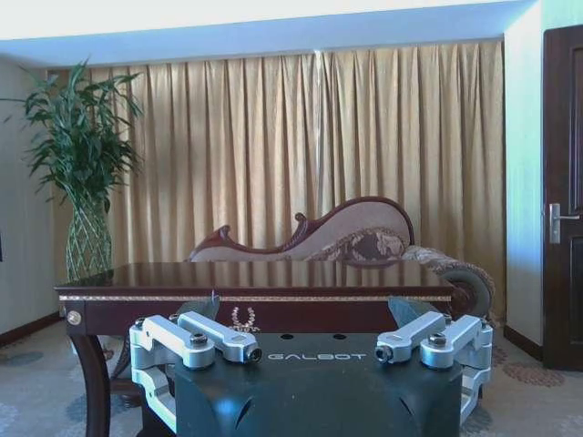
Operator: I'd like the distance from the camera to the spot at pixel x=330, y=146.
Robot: 312.1cm
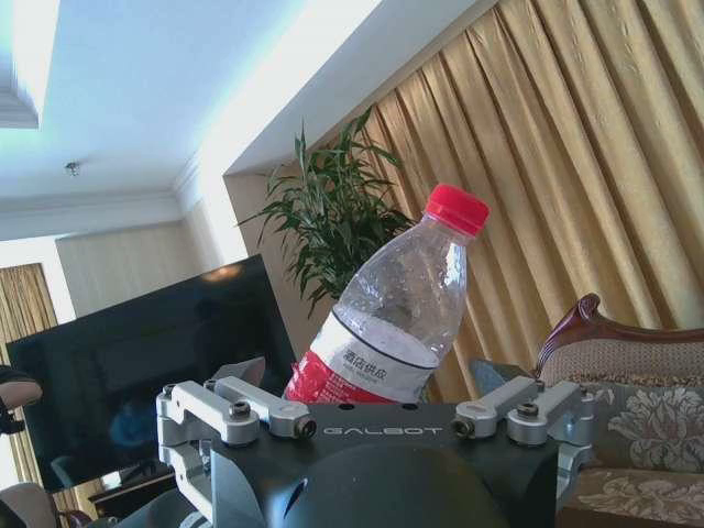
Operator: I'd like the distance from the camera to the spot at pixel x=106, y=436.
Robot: 246.5cm
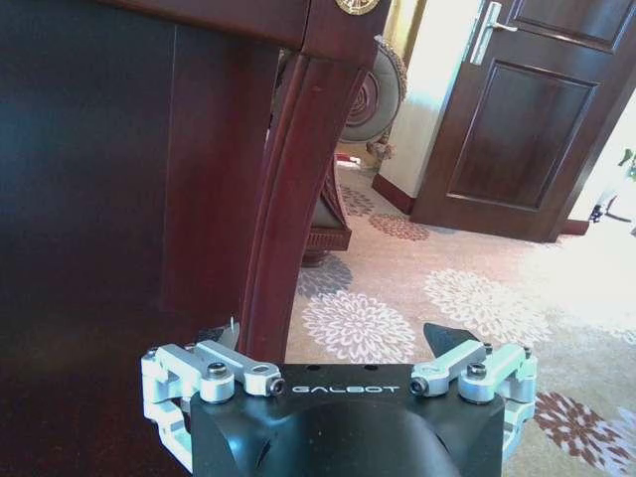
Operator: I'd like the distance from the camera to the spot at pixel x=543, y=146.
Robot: 185.1cm
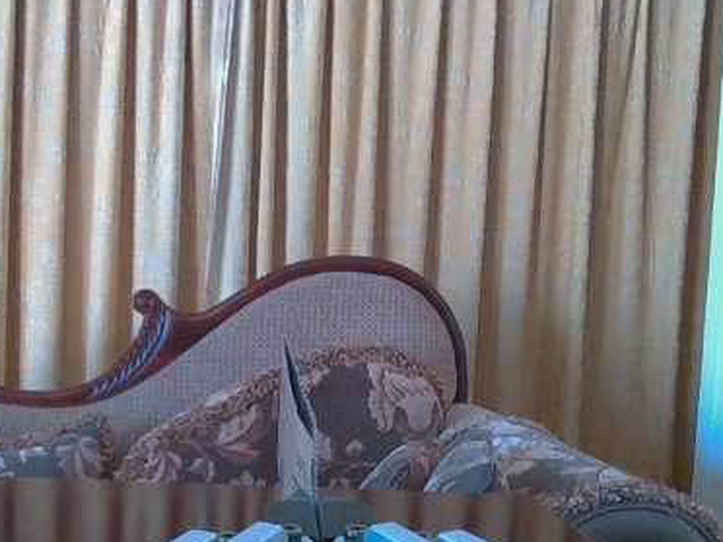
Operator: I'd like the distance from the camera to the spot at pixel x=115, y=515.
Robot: 58.8cm
